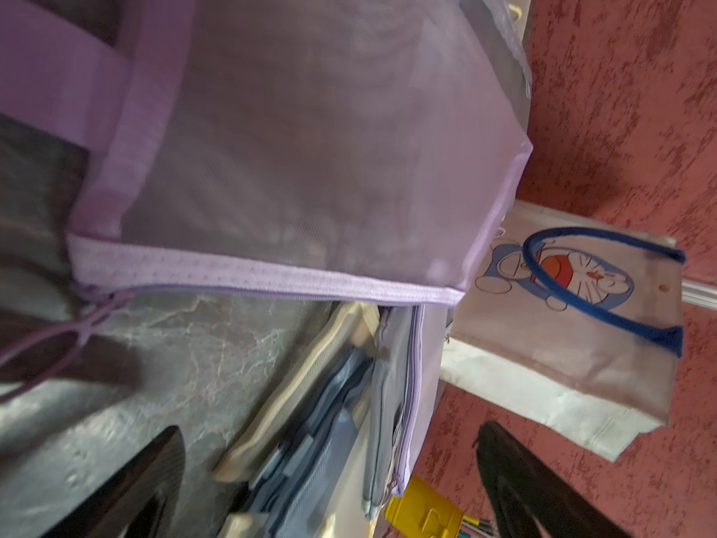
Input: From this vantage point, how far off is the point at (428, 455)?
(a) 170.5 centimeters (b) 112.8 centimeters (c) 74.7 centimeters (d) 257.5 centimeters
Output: (c)
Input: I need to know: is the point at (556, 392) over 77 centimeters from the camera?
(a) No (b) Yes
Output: (a)
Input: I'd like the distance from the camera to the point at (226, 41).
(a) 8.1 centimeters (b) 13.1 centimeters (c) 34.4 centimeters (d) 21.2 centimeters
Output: (a)
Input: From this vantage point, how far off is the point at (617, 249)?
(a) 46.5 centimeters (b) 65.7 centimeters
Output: (a)
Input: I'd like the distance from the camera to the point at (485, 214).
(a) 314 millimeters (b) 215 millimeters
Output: (b)
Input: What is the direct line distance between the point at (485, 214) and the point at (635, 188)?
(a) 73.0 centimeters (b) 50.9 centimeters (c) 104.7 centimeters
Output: (b)
